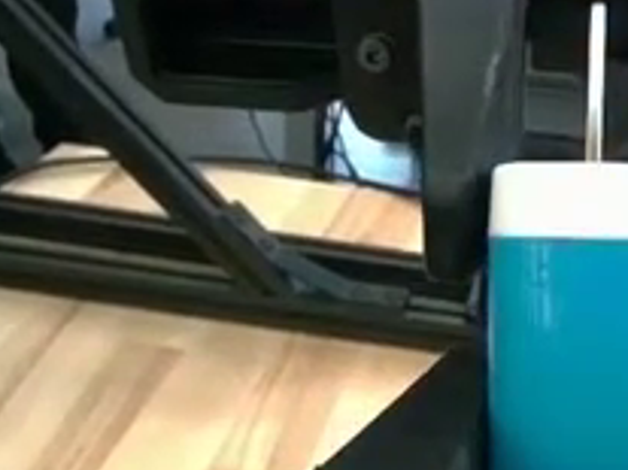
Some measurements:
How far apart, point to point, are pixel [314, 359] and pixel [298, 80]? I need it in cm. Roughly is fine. 37 centimeters
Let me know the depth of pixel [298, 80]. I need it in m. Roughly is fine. 0.18 meters
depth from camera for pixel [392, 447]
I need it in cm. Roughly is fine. 8 centimeters
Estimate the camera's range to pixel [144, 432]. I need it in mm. 493 millimeters
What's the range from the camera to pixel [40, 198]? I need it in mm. 658 millimeters
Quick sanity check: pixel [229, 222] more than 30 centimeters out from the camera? yes
